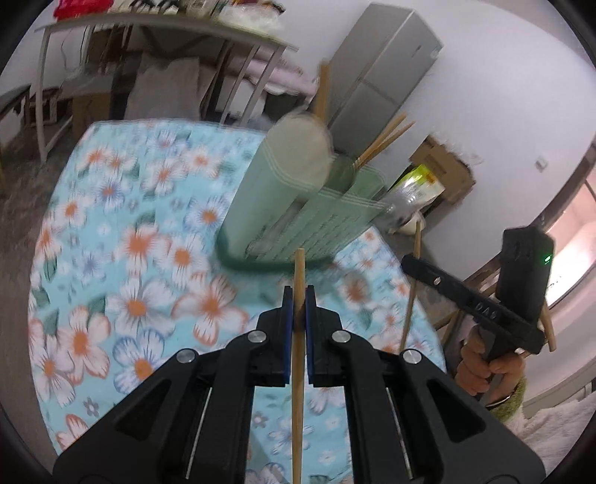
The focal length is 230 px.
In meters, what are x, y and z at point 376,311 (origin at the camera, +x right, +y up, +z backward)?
(0.118, -0.114, -0.324)

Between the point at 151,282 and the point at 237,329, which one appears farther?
the point at 237,329

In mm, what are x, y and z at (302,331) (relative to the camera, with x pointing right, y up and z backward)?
(2, -45, -102)

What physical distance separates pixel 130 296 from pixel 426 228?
214.1 centimetres

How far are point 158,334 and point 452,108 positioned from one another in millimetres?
2401

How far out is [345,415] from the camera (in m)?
0.193

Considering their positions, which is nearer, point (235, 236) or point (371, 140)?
point (235, 236)

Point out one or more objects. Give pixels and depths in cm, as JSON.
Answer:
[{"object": "floral tablecloth", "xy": [130, 261], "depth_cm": 18.6}, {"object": "wooden chopstick", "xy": [298, 335], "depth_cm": 10.2}, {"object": "green utensil caddy", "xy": [298, 209], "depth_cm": 19.4}]

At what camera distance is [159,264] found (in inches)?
7.75

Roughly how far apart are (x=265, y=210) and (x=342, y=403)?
22.3cm

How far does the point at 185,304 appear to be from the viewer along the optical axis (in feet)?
0.626

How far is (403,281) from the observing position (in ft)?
1.343

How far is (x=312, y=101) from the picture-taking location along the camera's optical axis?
197.7cm

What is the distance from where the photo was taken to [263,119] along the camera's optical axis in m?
1.353

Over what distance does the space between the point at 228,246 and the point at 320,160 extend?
14.2cm

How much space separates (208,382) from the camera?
0.204ft

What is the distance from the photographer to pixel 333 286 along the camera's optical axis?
0.315m

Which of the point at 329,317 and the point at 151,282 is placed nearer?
the point at 329,317
